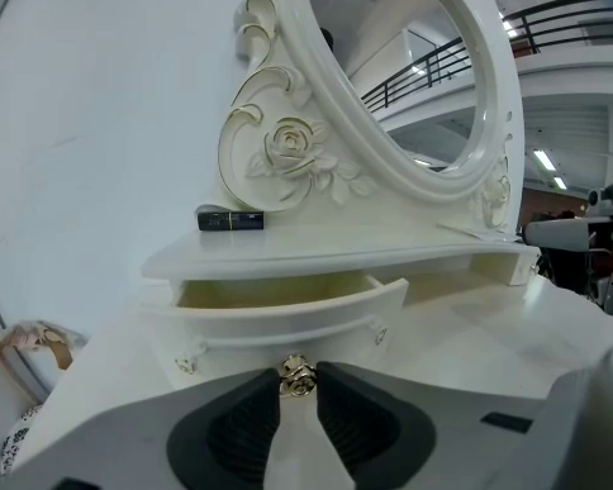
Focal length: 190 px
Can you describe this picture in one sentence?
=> A robot gripper is in front of an ornate white dressing table with an oval mirror, carved roses and an open drawer.
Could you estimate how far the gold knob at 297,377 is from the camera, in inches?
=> I'd say 3.6 inches.
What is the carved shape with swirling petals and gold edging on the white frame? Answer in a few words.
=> A decorative rose
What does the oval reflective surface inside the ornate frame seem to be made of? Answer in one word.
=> Glass
